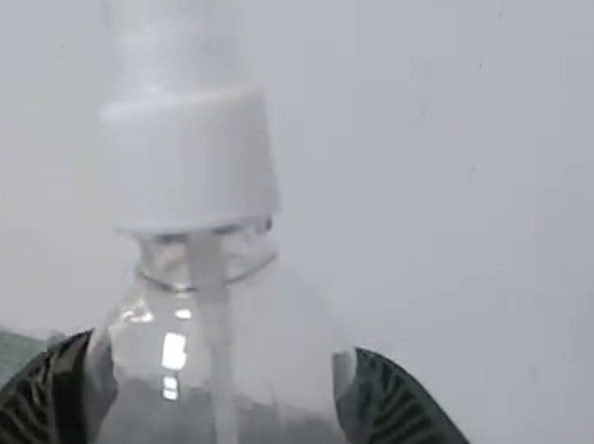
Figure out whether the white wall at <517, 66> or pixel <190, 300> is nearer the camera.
pixel <190, 300>
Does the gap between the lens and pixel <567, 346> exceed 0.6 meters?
nope
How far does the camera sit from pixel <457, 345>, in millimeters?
341
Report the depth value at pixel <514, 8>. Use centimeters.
29
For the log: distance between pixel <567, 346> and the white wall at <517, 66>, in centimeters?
12
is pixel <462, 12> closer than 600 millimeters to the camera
yep
